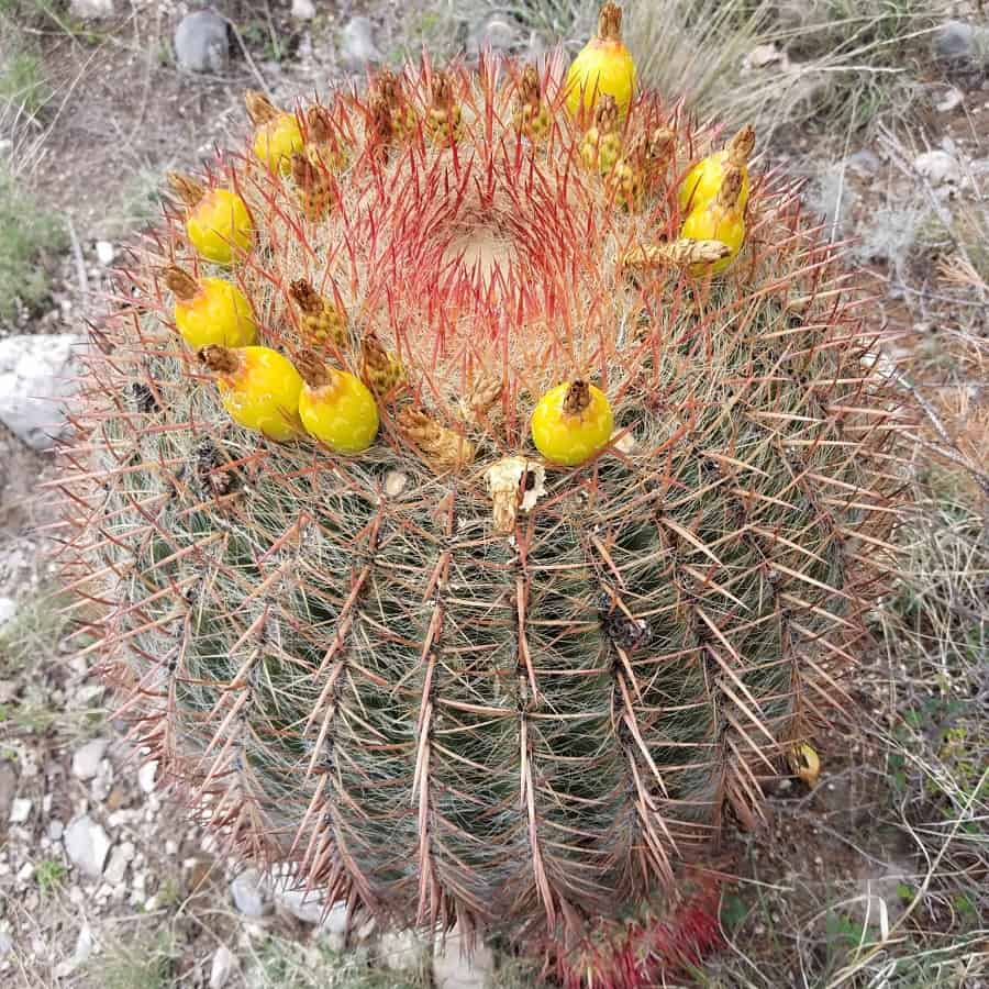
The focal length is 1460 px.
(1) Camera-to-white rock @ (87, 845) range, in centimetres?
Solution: 96.6
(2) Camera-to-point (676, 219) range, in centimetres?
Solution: 61.8
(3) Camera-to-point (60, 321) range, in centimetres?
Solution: 120.9
